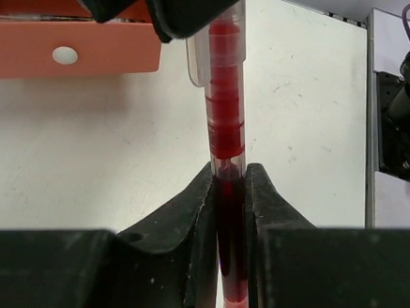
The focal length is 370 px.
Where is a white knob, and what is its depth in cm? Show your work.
Pixel: (66, 54)
Edges: (53, 55), (77, 55)
Size in pixels = 77 - 53 = 24 px
Actual size ≈ 2.2 cm
Depth = focal length * actual size / size in pixels = 370 * 2.2 / 24 = 33.9 cm
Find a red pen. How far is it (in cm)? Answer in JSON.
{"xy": [226, 136], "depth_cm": 9.8}
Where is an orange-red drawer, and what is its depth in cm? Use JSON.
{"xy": [13, 51], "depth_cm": 33.0}
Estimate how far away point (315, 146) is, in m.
0.497
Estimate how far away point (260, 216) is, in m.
0.090
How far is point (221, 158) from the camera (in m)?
0.102
